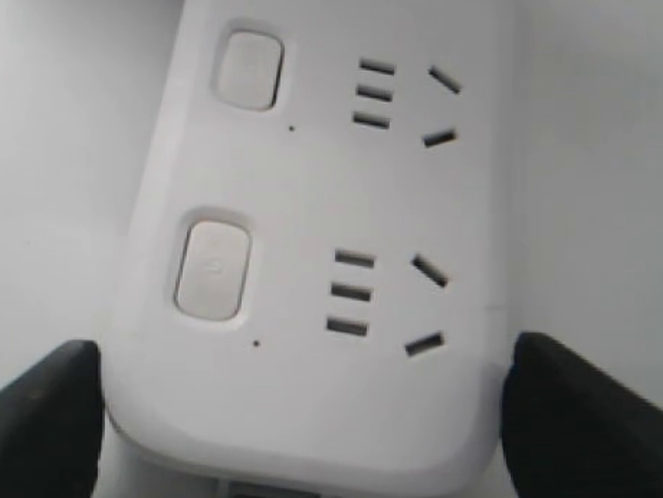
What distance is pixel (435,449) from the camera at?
The range from the camera to pixel (435,449) is 12.1cm.
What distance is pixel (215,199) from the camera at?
The range from the camera to pixel (215,199) is 12.7cm.
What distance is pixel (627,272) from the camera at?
The range from the camera to pixel (627,272) is 17.7cm.
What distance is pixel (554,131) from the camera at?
The range from the camera to pixel (554,131) is 18.6cm.
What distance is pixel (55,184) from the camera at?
The range from the camera to pixel (55,184) is 15.5cm.
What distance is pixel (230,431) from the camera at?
The range from the camera to pixel (230,431) is 11.5cm.
